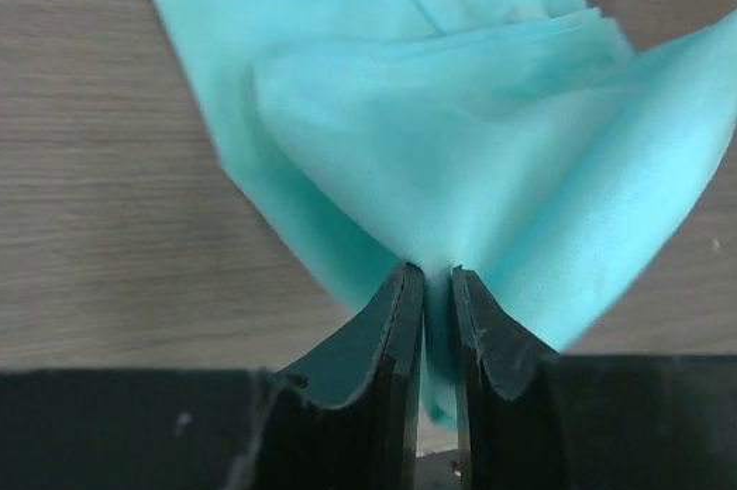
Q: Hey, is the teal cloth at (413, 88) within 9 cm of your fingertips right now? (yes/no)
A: No.
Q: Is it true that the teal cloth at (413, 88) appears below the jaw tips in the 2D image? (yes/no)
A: No.
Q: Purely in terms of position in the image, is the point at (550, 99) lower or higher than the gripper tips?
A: Higher.
